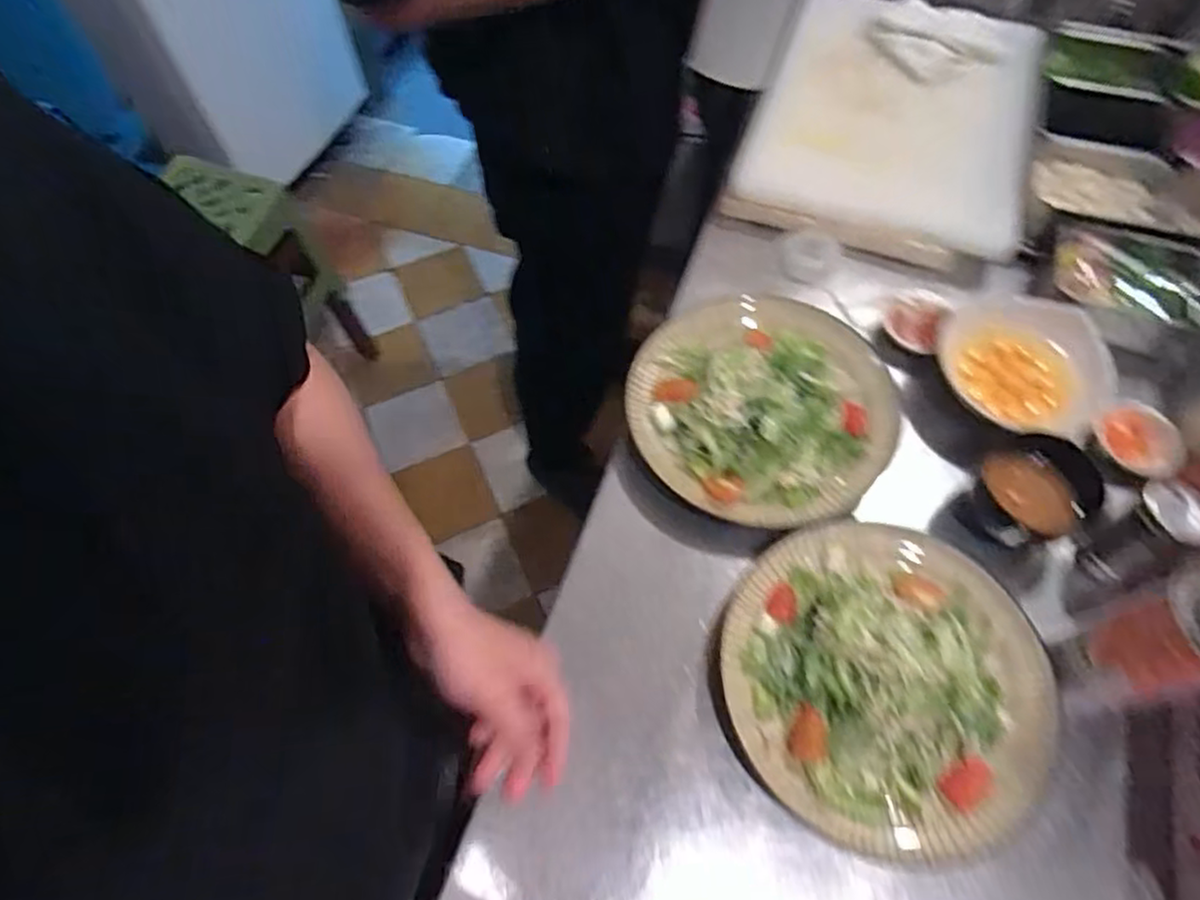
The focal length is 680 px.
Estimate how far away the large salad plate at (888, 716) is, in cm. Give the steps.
Edge pixels: (888, 524), (888, 861)
Physical size ≈ 25.5 cm
Size in pixels = 861 − 524 = 337 px
Depth = focal length × physical size ÷ size in pixels = 680 × 25.5 ÷ 337 = 51.5 cm
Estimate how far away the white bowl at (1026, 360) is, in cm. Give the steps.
Edge pixels: (939, 367), (1116, 367)
Physical size ≈ 16.8 cm
Size in pixels = 1116 − 939 = 177 px
Depth = focal length × physical size ÷ size in pixels = 680 × 16.8 ÷ 177 = 64.5 cm
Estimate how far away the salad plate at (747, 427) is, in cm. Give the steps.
Edge pixels: (625, 415), (902, 416)
Physical size ≈ 25.9 cm
Size in pixels = √((902 − 625)² + (416 − 415)²) = 277 px
Depth = focal length × physical size ÷ size in pixels = 680 × 25.9 ÷ 277 = 63.6 cm
